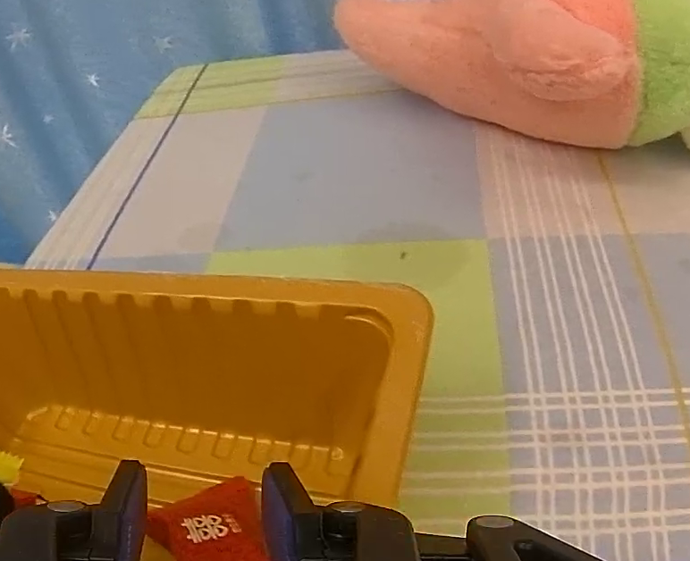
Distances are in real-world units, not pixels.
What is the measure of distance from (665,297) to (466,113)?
0.182 m

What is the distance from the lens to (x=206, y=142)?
0.465 meters

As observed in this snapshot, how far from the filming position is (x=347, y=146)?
0.426 m

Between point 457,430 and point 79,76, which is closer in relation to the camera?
point 457,430

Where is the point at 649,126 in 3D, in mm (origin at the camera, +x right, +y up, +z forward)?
(169, 84, 332)

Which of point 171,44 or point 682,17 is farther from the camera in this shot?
point 171,44

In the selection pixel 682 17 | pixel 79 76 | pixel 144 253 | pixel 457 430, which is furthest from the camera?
pixel 79 76

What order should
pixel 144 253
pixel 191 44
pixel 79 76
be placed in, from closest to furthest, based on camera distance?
pixel 144 253
pixel 191 44
pixel 79 76

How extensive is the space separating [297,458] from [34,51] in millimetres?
590

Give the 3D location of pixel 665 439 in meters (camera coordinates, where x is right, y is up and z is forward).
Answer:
(0.131, -0.060, 0.242)

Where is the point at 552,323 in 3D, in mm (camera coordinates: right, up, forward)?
(95, -18, 294)

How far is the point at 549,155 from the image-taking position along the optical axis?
38.6 centimetres

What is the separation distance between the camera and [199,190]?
1.368ft

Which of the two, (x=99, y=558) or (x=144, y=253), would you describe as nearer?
(x=99, y=558)

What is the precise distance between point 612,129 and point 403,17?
0.150 meters

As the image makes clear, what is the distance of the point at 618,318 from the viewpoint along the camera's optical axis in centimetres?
28.9

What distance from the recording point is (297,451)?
260 mm

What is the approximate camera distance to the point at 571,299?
11.93 inches

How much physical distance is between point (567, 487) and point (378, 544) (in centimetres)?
17.4

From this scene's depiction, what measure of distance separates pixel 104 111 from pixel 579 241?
0.551m

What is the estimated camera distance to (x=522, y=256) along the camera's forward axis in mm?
328

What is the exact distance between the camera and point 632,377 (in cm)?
26.6

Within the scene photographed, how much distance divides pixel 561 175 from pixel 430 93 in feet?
0.338
